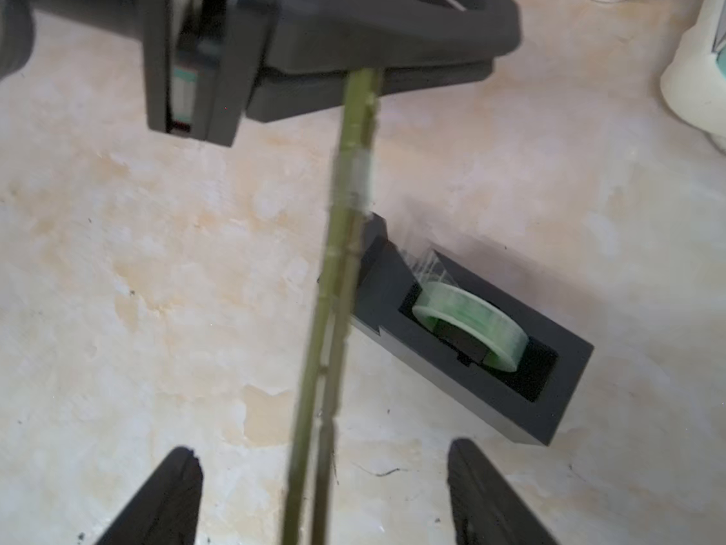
The tape roll near column 444, row 303 on the left side of the tool? True or false?
Answer:
False
Along the tool's pointing axis, how far past the tip is the tape roll near column 444, row 303? I need it in m.
Answer:
0.09
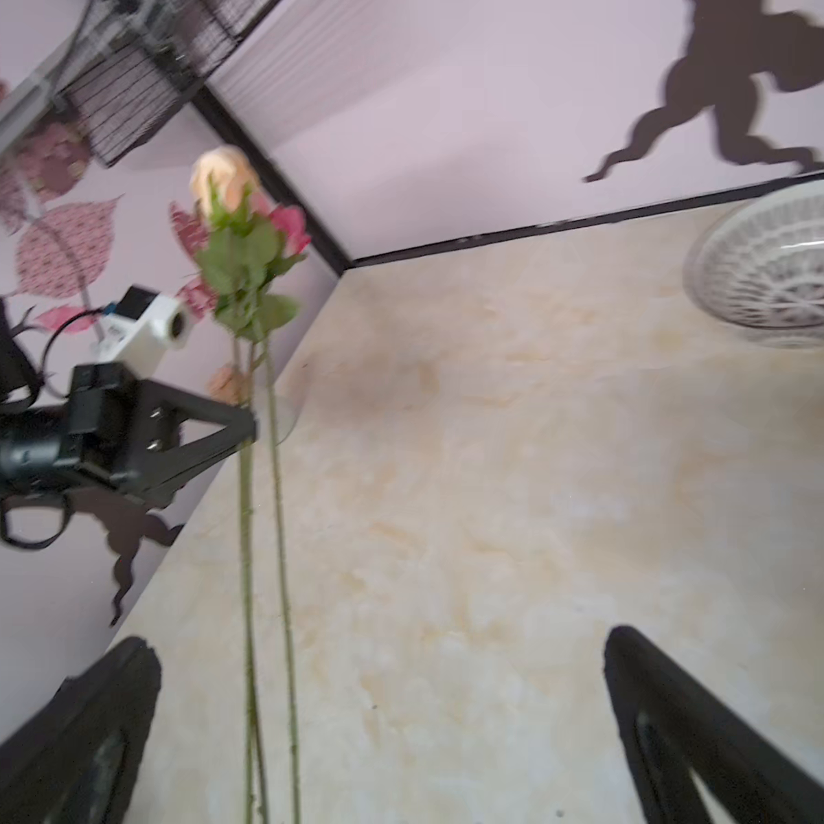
The patterned bowl near column 805, row 267 on the left side of the tool? True or false?
Answer:
False
Along the tool's pointing axis, how far past the tip is the patterned bowl near column 805, row 267? I need it in m.
Answer:
0.26
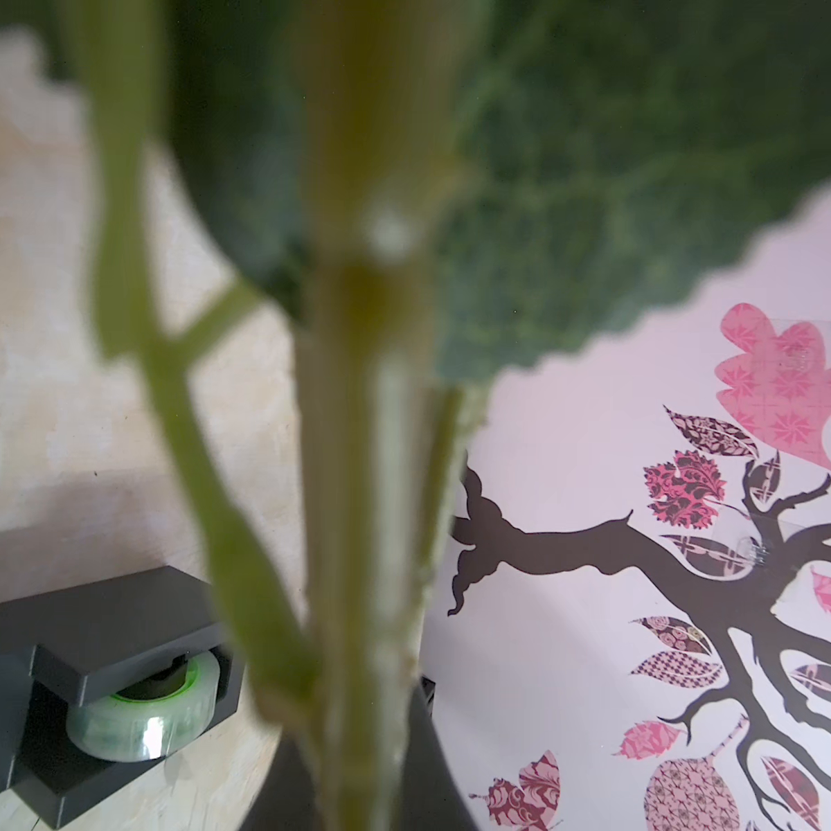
The tape roll near column 120, row 728 on the left side of the tool? True or false?
Answer:
True
